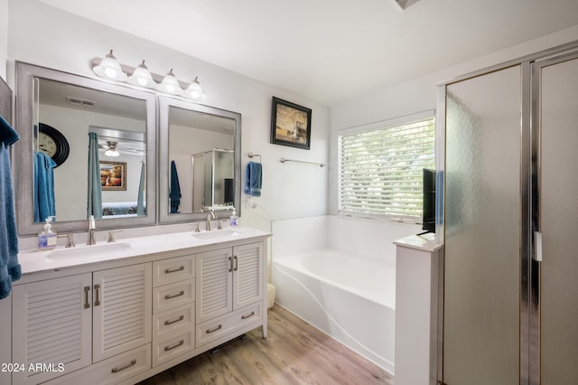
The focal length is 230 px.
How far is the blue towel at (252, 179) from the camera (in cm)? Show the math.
Endpoints: (254, 161), (253, 196)
Actual span ≈ 38.1 cm
Span in pixels = √((254 − 253)² + (196 − 161)²) = 35 px
Distance from the camera = focal length × actual span ÷ span in pixels = 230 × 38.1 ÷ 35 = 250.4 cm
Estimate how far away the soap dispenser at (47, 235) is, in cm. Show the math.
Endpoints: (48, 216), (48, 249)
Actual span ≈ 21.0 cm
Span in pixels = 249 − 216 = 33 px
Distance from the camera = focal length × actual span ÷ span in pixels = 230 × 21.0 ÷ 33 = 146.4 cm
